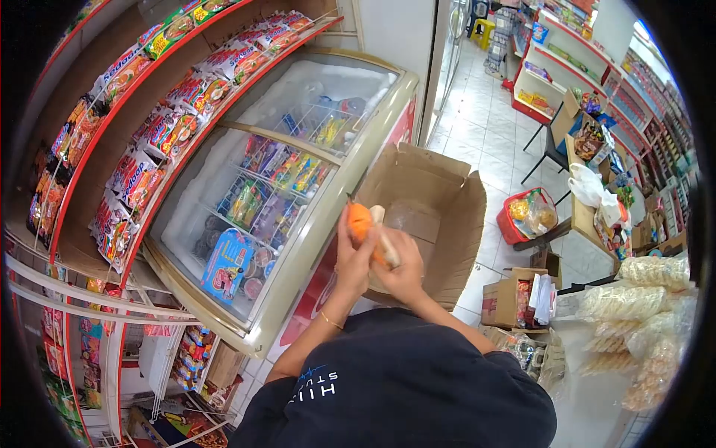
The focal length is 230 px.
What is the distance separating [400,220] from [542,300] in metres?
0.807

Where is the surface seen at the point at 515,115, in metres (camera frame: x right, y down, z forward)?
(1.651, -1.177, 1.715)

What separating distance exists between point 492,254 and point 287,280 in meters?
1.315

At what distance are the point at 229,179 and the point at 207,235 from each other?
26.4 cm

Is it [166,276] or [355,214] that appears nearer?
[355,214]

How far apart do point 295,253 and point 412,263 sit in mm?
302

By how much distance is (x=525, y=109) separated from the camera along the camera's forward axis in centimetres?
165.6

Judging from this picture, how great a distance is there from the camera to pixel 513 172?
1.458 m

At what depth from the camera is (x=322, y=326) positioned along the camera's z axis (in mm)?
345

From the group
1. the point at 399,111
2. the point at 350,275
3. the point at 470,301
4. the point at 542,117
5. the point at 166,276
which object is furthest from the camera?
the point at 542,117

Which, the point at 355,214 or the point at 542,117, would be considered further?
the point at 542,117

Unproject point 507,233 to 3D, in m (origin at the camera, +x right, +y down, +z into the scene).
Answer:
(0.954, 0.027, 1.208)

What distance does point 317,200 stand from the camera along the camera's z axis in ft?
1.972

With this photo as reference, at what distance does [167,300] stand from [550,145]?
7.924 ft

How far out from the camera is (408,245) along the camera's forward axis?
374mm

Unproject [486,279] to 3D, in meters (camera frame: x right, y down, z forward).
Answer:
(0.830, 0.319, 1.262)

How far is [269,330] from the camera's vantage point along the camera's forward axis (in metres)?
0.507

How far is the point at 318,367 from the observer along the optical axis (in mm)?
230

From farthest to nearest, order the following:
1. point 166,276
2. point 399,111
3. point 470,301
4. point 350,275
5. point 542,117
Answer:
point 542,117
point 470,301
point 399,111
point 166,276
point 350,275

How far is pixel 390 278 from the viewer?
35.7 cm

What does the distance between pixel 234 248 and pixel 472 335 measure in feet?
1.979

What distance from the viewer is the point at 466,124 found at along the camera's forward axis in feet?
5.512
